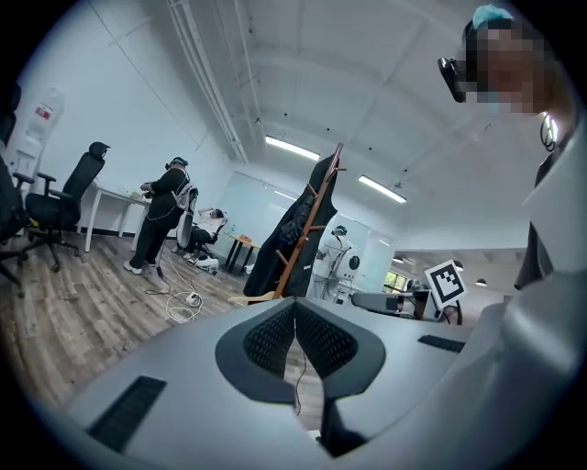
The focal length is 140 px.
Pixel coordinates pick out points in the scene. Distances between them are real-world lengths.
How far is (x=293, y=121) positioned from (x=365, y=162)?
2.185 m

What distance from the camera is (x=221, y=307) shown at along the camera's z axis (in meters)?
1.485

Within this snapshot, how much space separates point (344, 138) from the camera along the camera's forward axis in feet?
9.473

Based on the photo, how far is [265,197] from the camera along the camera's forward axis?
12.420 feet

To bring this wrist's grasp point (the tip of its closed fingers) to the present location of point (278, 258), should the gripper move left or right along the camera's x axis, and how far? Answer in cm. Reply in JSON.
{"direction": "left", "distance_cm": 9.8}

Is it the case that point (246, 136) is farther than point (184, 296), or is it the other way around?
point (246, 136)

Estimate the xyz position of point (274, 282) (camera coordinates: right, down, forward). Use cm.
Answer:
(-11.4, 27.3, 73.4)

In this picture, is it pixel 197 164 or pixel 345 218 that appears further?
pixel 345 218

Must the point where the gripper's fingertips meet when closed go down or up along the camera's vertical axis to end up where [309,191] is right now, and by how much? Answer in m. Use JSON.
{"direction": "up", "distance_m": 0.296}

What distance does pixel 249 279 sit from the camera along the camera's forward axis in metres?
0.813

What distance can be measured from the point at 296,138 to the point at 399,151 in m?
2.557

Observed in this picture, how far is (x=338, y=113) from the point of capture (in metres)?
2.311

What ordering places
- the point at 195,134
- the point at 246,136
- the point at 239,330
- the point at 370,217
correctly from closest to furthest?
the point at 239,330
the point at 195,134
the point at 246,136
the point at 370,217

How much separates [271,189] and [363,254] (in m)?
3.342

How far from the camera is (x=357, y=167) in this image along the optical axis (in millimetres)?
3548

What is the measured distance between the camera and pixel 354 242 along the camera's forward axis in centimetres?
395.8

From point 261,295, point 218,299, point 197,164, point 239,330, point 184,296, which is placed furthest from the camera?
point 197,164

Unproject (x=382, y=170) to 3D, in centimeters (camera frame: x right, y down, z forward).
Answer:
(239.5, -171.3, 324.0)

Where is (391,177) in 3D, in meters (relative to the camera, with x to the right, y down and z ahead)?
(2.712, -1.565, 3.321)

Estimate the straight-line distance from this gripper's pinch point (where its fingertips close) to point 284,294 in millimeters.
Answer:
661

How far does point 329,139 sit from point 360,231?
2.745 m

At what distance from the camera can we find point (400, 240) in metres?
4.028

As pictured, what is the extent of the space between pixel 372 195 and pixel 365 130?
2149mm

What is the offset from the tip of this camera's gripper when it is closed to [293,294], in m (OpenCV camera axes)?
(-0.020, 0.280, 0.603)

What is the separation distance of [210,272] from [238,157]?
330.7 centimetres

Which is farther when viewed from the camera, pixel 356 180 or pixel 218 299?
pixel 356 180

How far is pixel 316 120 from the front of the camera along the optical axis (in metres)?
2.705
